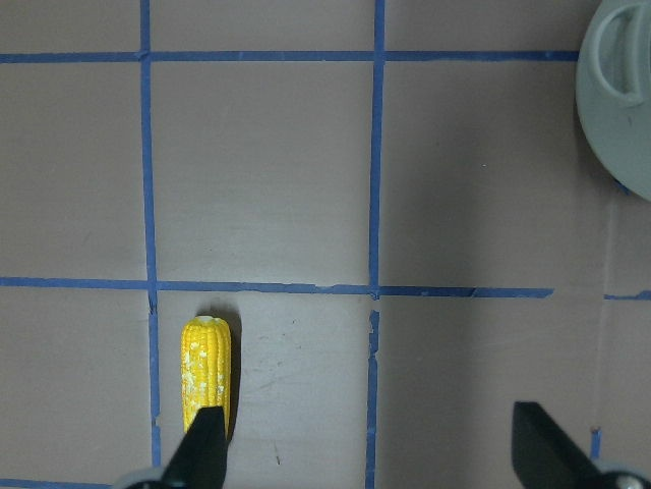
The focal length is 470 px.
### For this image, determine the depth of the surface at (411, 358).
[A] 10.8 inches [B] 36.5 inches [C] 19.9 inches
C

### For this image, determine the depth of the surface at (102, 333).
[A] 14.0 inches [B] 9.6 inches [C] 20.4 inches
C

### For this image, determine the depth of the surface at (287, 372).
[A] 42.9 inches [B] 193.8 inches [C] 20.2 inches [D] 91.2 inches
C

### For this image, determine the depth of the surface at (632, 261).
[A] 55.1 inches [B] 11.2 inches [C] 19.0 inches [D] 32.3 inches
C

### For this image, determine the depth of the surface at (267, 438).
[A] 20.6 inches [B] 9.4 inches [C] 4.3 inches [D] 44.9 inches
A

